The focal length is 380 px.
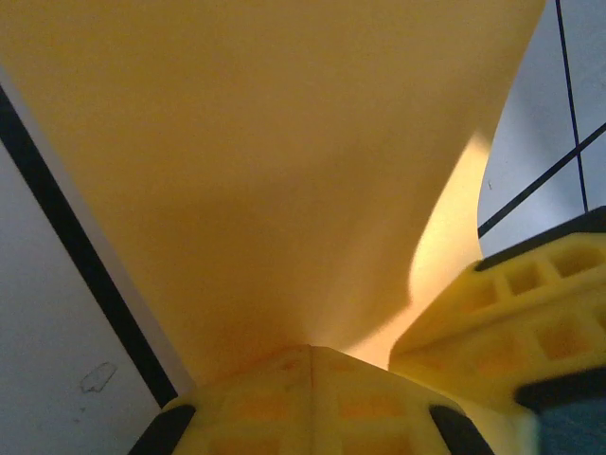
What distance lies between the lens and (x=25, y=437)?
0.210 feet

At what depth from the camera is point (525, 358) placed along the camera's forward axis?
7.3cm

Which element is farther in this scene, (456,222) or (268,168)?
(456,222)

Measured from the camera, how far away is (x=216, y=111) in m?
0.08

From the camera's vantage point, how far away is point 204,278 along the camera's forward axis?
0.263 ft

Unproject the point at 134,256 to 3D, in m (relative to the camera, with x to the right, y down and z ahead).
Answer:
(-0.032, 0.005, 0.072)

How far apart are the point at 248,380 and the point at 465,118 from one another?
0.11 metres

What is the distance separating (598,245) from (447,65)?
6.9 cm

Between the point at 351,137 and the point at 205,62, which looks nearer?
the point at 205,62

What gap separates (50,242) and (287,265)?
0.159 ft

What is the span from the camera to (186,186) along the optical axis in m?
0.08

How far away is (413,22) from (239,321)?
0.318ft

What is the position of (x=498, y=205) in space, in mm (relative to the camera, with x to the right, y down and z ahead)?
(75, -9, 141)

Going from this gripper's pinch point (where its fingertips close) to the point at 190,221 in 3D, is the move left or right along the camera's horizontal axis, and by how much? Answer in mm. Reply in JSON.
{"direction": "left", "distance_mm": 24}

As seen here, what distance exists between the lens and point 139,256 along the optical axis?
73mm

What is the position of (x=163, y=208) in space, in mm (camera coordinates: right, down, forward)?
(-27, -4, 74)

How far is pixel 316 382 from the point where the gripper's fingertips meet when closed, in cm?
2.2

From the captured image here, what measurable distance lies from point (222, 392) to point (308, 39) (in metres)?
0.08

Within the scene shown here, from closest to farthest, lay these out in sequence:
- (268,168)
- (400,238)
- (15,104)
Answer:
(15,104)
(268,168)
(400,238)

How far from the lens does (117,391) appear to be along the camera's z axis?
0.236 feet

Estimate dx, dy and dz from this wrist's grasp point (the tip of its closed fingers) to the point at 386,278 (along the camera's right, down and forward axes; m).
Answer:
(0.024, -0.020, 0.017)

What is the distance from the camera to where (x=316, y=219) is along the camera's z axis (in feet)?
0.31

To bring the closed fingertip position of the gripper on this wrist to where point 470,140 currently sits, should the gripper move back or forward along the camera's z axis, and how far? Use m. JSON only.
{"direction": "forward", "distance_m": 0.035}

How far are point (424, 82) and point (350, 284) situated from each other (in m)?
0.07

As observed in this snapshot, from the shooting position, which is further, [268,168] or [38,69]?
[268,168]

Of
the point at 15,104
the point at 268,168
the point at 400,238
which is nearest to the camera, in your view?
the point at 15,104

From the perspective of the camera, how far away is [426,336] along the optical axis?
9.7 cm
